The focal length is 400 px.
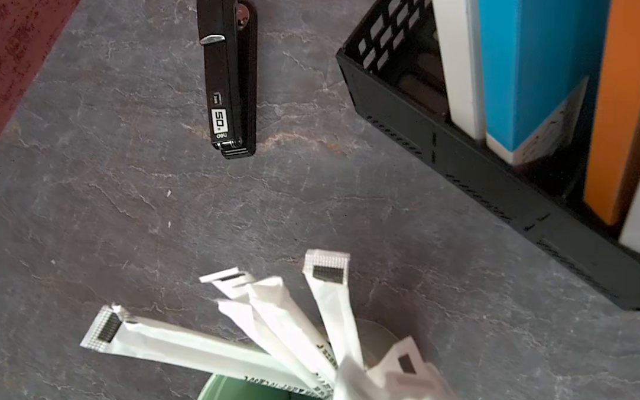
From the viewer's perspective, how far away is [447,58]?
20.1 centimetres

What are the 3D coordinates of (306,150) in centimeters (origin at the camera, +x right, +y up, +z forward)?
(-1.2, 4.0, 36.5)

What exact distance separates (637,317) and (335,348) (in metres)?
0.25

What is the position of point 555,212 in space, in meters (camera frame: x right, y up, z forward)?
(0.136, -0.007, 0.228)

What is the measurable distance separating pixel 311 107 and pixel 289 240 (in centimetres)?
11.6

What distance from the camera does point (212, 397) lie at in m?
0.19

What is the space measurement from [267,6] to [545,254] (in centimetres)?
33.2

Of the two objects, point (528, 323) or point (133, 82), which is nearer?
point (528, 323)

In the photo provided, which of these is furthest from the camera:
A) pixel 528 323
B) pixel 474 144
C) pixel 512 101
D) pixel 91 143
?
pixel 91 143

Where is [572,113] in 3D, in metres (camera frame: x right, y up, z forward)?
(0.152, 0.048, 0.241)

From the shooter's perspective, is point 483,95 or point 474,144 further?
point 474,144

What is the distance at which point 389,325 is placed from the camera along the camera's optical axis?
1.028 feet

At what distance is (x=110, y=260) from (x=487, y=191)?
0.35 meters

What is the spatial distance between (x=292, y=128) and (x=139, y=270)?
0.20m

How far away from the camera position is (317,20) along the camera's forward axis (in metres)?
0.39

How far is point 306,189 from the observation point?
0.36 meters

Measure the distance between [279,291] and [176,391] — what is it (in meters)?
0.27

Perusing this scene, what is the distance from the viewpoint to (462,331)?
0.30 meters

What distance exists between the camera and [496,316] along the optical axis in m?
0.29

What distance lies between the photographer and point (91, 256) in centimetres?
40.0

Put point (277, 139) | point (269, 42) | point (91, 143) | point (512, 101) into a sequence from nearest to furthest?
point (512, 101)
point (277, 139)
point (269, 42)
point (91, 143)

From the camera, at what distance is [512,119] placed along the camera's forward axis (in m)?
0.20
